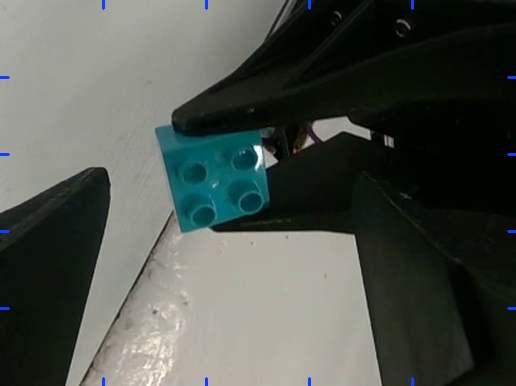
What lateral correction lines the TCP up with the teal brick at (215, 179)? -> 4mm to the left
